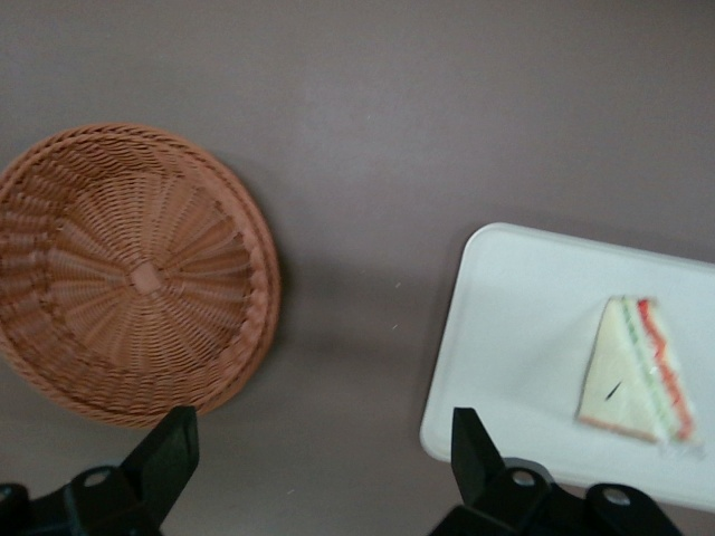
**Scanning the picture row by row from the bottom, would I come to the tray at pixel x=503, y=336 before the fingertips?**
No.

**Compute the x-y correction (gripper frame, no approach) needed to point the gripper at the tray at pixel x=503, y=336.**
To line the gripper up with the tray at pixel x=503, y=336 in its own frame, it should move 166 millimeters right and 64 millimeters down.

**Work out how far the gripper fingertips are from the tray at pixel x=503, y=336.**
Looks like 341 millimeters.

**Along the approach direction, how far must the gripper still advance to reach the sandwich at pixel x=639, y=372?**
That'd be 226 millimeters.

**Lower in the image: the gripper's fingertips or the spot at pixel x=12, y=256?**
The gripper's fingertips are lower in the image.

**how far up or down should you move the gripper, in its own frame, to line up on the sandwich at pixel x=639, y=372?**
For the arm to point straight at the sandwich at pixel x=639, y=372, its up/down shift in the gripper's frame is 78 millimeters down.

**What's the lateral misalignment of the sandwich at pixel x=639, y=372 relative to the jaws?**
Roughly 273 millimeters right for the sandwich at pixel x=639, y=372.

